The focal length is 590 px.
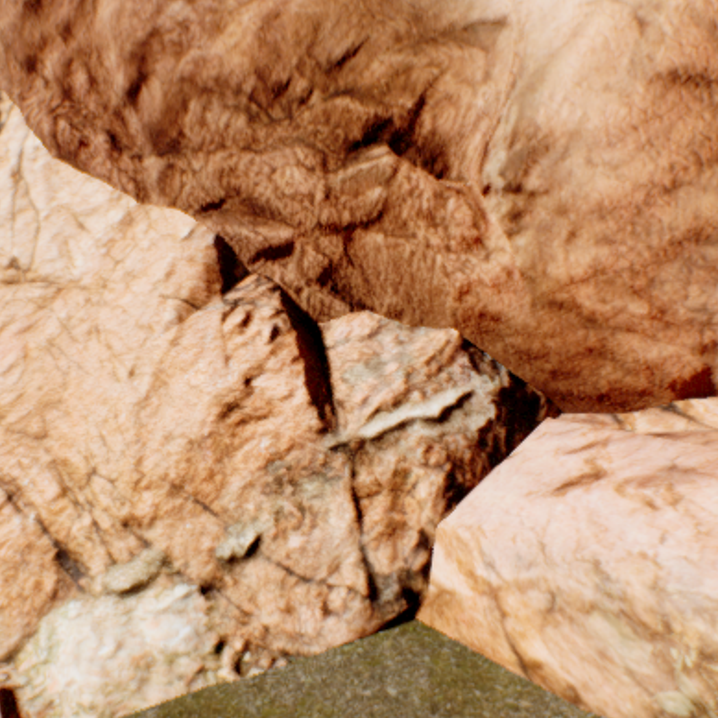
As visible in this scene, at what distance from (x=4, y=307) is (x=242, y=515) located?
5.81m

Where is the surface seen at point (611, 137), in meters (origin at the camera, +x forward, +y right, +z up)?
(7.86, 3.18, 2.79)

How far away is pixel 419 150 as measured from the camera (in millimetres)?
8583

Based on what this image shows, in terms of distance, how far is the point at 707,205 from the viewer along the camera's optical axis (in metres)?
7.91

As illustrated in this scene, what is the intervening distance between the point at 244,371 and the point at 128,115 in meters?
4.96

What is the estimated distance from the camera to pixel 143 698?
20.6ft

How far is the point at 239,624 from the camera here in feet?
22.9

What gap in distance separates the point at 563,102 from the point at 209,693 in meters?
8.40

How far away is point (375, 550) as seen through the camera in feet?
24.6

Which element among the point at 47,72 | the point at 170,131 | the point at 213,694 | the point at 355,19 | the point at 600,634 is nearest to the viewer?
the point at 600,634

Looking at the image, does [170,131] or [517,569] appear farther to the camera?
[170,131]

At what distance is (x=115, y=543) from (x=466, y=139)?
7.26 metres

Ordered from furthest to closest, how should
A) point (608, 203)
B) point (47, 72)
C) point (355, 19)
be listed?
point (47, 72)
point (355, 19)
point (608, 203)

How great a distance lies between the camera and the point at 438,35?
8880 millimetres

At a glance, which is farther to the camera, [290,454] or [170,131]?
[170,131]

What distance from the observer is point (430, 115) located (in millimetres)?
8619

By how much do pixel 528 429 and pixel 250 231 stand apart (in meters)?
5.41

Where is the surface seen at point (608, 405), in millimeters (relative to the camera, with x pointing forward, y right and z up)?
(9461, 3871, -749)

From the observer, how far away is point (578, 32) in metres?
7.81

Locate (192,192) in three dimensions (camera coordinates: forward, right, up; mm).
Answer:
(9768, -2769, 2720)

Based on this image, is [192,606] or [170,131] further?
[170,131]

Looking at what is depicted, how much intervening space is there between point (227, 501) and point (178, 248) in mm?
4367

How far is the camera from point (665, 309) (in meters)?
8.48
